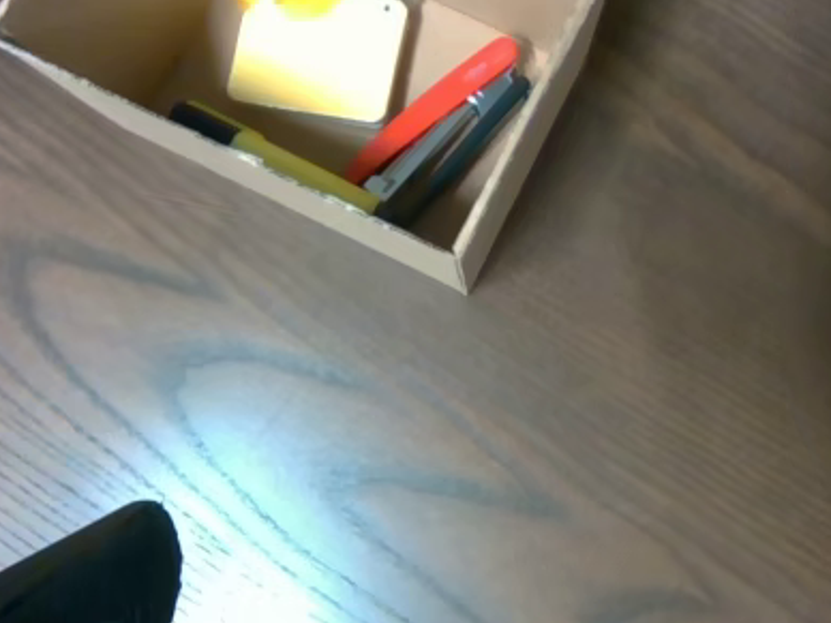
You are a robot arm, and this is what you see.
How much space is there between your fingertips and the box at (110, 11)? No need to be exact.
My estimate: 12 inches.
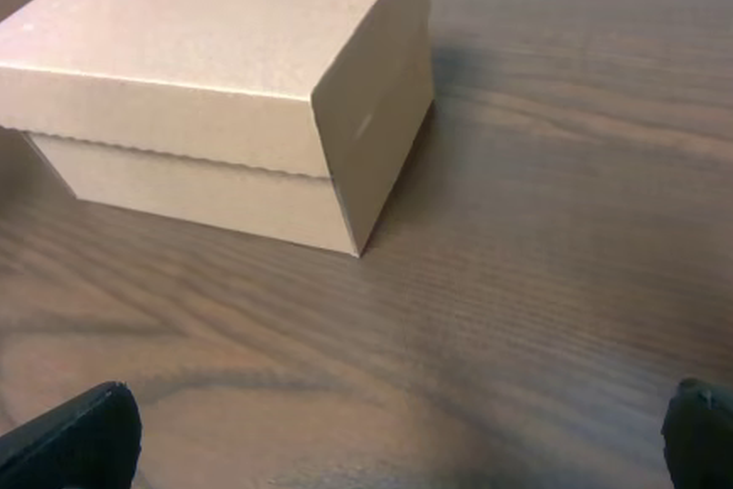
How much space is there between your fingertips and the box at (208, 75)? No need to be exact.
My estimate: 7 inches.
